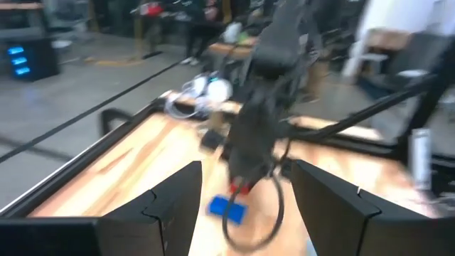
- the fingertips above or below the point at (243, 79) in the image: Below.
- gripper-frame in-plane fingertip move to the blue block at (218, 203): 3 centimeters to the left; 21 centimeters down.
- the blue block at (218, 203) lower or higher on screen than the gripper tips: Lower.
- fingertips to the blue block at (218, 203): 33 centimeters.
